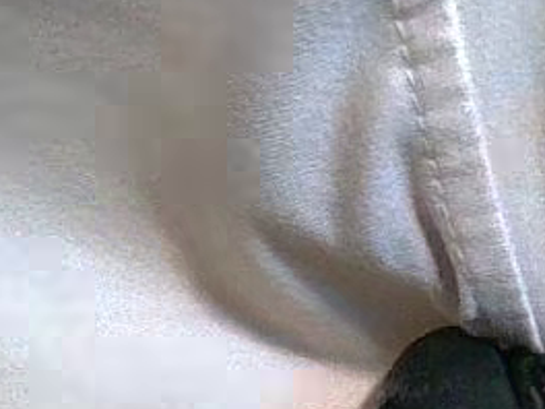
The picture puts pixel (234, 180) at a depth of 0.09 m.
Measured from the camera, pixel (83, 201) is 0.10 m away.
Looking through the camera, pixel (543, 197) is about 0.08 m away.
